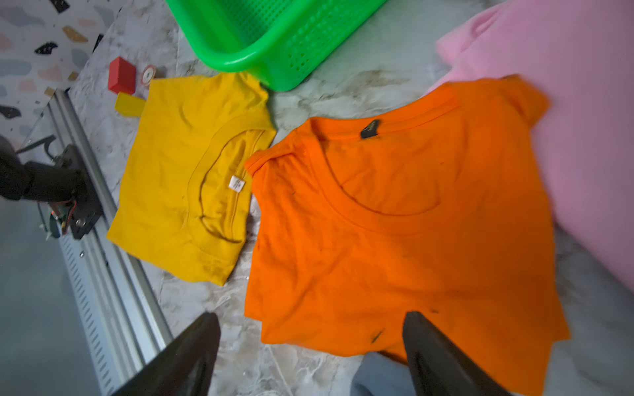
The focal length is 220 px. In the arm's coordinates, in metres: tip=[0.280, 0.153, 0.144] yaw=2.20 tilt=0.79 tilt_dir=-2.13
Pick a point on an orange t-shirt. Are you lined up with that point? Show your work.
Orange t-shirt: pixel (406, 219)
Going straight down, the gripper lands at: (358, 289)
Gap right in the image ≈ 0.045 m
Gap up in the image ≈ 0.058 m
Image right, in the arm's axes = (cos(yaw), sin(yaw)) = (cos(2.20), sin(2.20)) = (-0.589, 0.808)
Image up, in the arm's axes = (-sin(yaw), cos(yaw)) = (-0.808, -0.589)
Move = gap right * image right + gap up * image up = 0.045 * (-0.589, 0.808) + 0.058 * (-0.808, -0.589) = (-0.073, 0.002) m
Target = tip + move = (0.280, 0.153) + (-0.073, 0.002) = (0.207, 0.155) m
Distance to move = sqrt((-0.073)^2 + 0.002^2) = 0.073 m
Lined up (within 0.02 m)? 0.073 >= 0.02, so no
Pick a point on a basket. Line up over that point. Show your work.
Basket: pixel (274, 39)
Going straight down, the gripper lands at: (358, 289)
Gap right in the image ≈ -0.047 m
Gap up in the image ≈ 0.190 m
Image right, in the arm's axes = (cos(yaw), sin(yaw)) = (cos(2.20), sin(2.20)) = (-0.589, 0.808)
Image up, in the arm's axes = (-sin(yaw), cos(yaw)) = (-0.808, -0.589)
Move = gap right * image right + gap up * image up = -0.047 * (-0.589, 0.808) + 0.190 * (-0.808, -0.589) = (-0.126, -0.150) m
Target = tip + move = (0.280, 0.153) + (-0.126, -0.150) = (0.154, 0.003) m
Distance to move = sqrt((-0.126)^2 + (-0.150)^2) = 0.196 m
Lined up already (within 0.02 m)? 0.196 >= 0.02, so no
